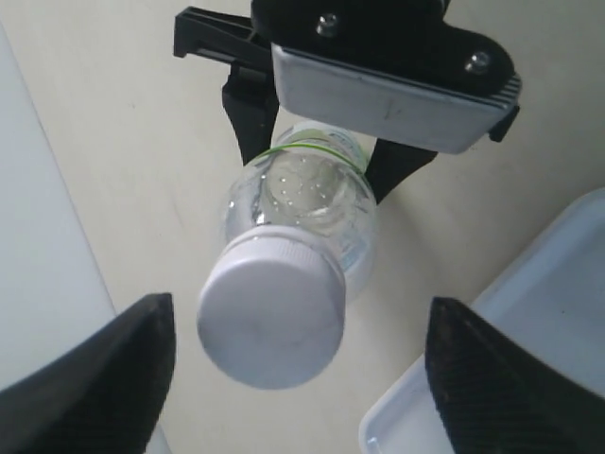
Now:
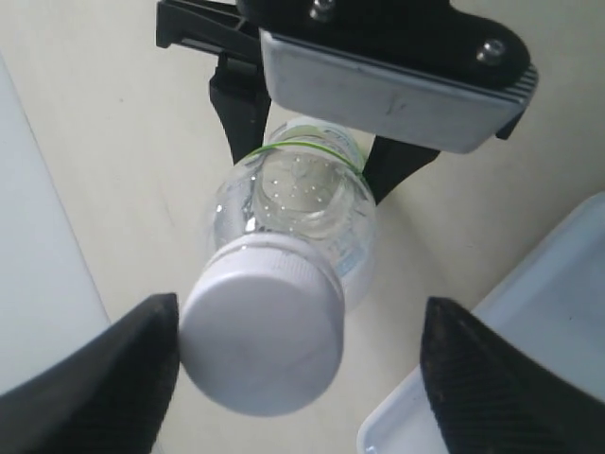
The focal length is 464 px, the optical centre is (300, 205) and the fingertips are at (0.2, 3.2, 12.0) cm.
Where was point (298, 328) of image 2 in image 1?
[304, 306]
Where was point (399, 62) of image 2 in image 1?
[397, 71]
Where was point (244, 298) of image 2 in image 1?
[256, 279]
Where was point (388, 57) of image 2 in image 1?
[386, 66]
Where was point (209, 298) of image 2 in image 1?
[224, 281]
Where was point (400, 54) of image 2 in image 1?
[397, 64]
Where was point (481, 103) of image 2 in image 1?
[469, 108]
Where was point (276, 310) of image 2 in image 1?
[285, 291]
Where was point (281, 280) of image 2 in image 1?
[288, 264]
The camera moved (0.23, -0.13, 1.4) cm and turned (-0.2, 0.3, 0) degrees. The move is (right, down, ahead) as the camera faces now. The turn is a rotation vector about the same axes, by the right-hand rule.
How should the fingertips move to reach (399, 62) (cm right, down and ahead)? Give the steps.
Match in image 1: (397, 71)
Lens distortion: small
Corrected for the turn = (397, 71) rotated by (0.2, -0.3, 0) degrees = (395, 69)
Shift in y = 69 - 62 = 7 px, too small to triangulate
Estimated depth: about 11.1 cm
Right of the camera = (x - centre x) * depth / focal length = (399 - 300) * 11.1 / 464 = 2.4 cm
Down from the camera = (y - centre y) * depth / focal length = (62 - 205) * 11.1 / 464 = -3.4 cm
From the fingertips = (right, down, depth) - fingertips = (2.4, -3.4, 11.1) - (0.2, 3.2, 12.0) = (2.2, -6.6, -0.9) cm
Is that point where the fingertips would close? no
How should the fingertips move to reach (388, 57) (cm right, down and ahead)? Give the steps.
Match in image 1: (386, 66)
Lens distortion: small, but there's too little parallax to triangulate reliably
Estimated depth: about 11.1 cm
Right of the camera = (x - centre x) * depth / focal length = (388 - 300) * 11.1 / 464 = 2.1 cm
Down from the camera = (y - centre y) * depth / focal length = (57 - 205) * 11.1 / 464 = -3.5 cm
From the fingertips = (right, down, depth) - fingertips = (2.1, -3.5, 11.1) - (0.2, 3.2, 12.0) = (1.9, -6.7, -0.9) cm
Is that point where the fingertips would close? no
